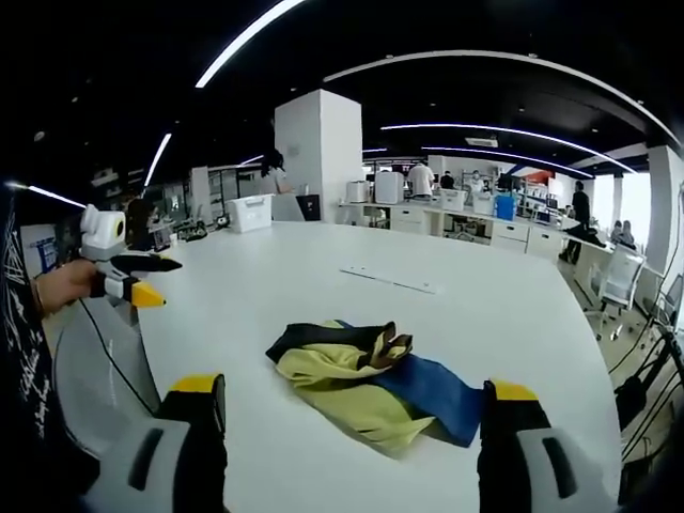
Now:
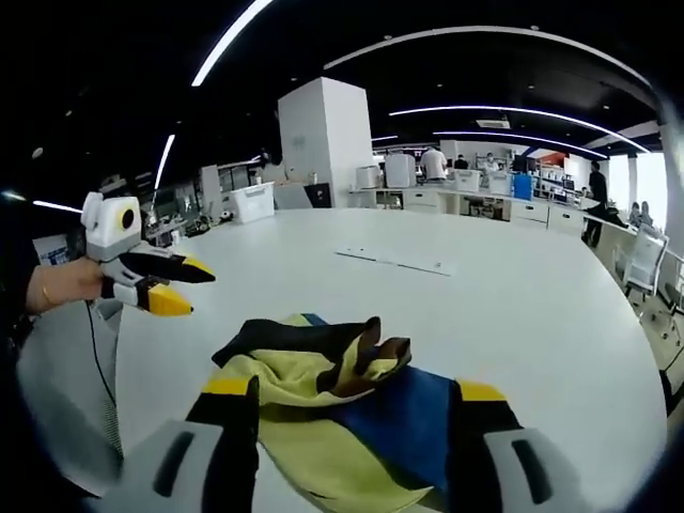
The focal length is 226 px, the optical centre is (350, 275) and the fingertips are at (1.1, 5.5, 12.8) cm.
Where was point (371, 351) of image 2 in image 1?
[390, 342]
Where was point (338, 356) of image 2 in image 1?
[369, 346]
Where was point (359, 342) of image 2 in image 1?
[383, 337]
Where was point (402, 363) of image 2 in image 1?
[408, 349]
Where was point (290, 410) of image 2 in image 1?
[339, 382]
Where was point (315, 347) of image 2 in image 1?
[349, 342]
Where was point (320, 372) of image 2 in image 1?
[359, 356]
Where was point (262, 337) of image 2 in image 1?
[309, 336]
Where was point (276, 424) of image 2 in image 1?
[326, 393]
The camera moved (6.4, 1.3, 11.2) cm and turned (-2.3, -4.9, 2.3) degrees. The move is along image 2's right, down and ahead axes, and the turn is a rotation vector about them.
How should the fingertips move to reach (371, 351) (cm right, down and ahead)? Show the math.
Same point in image 1: (390, 342)
Lens distortion: small
With the camera's turn undone = (390, 342) rotated by (2.3, 4.9, -2.3) degrees = (412, 331)
Parallax in x = 412 - 371 = 41 px
Pixels from centre = 412 - 350 = 62 px
Depth = (focal length * move right - pixels from centre * move ahead) / parallax = (226 * 6.4 - 62 * 11.2) / 41 = (1446.4 - 694.4) / 41 = 752 / 41 = 18.3 cm
Right of the camera ~ 1.7 cm
Down from the camera ~ 6.5 cm
From the fingertips = (right, down, depth) - fingertips = (1.7, 6.5, 18.3) - (1.1, 5.5, 12.8) = (0.6, 1.0, 5.5) cm
Would the fingertips close on that exact spot? no
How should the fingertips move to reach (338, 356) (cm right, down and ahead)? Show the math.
Same point in image 1: (369, 346)
Lens distortion: small
With the camera's turn undone = (369, 346) rotated by (2.3, 4.9, -2.3) degrees = (391, 336)
Parallax in x = 391 - 338 = 53 px
Pixels from centre = 391 - 350 = 41 px
Depth = (focal length * move right - pixels from centre * move ahead) / parallax = (226 * 6.4 - 41 * 11.2) / 53 = (1446.4 - 459.2) / 53 = 987.2 / 53 = 18.6 cm
Right of the camera ~ -1.1 cm
Down from the camera ~ 7.0 cm
From the fingertips = (right, down, depth) - fingertips = (-1.1, 7.0, 18.6) - (1.1, 5.5, 12.8) = (-2.2, 1.5, 5.8) cm
Would the fingertips close on that exact spot? no
